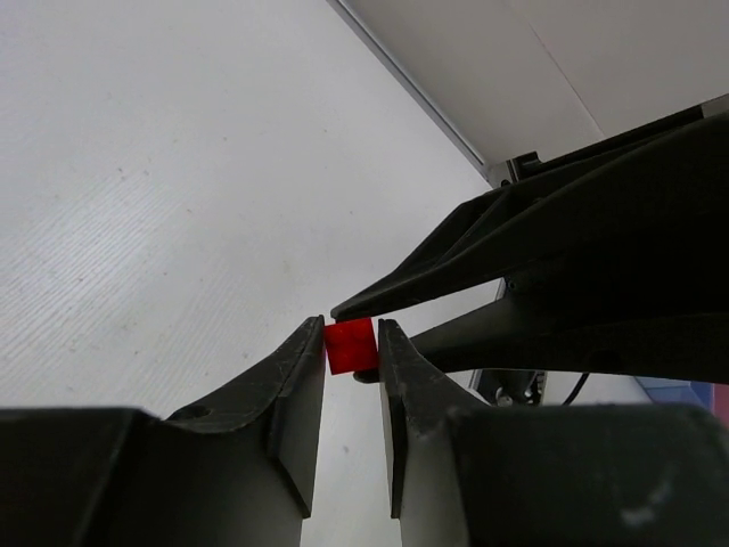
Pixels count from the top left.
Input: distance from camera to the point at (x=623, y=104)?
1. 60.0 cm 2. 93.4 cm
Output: 1
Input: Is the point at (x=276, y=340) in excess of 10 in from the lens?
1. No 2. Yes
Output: 2
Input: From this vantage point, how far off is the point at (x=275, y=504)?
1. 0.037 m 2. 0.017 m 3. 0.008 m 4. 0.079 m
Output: 4
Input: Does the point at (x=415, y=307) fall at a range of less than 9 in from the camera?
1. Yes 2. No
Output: 2
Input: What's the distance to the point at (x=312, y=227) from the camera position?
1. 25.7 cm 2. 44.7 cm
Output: 2
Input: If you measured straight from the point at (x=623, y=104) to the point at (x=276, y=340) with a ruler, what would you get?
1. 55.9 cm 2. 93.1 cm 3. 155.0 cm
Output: 1
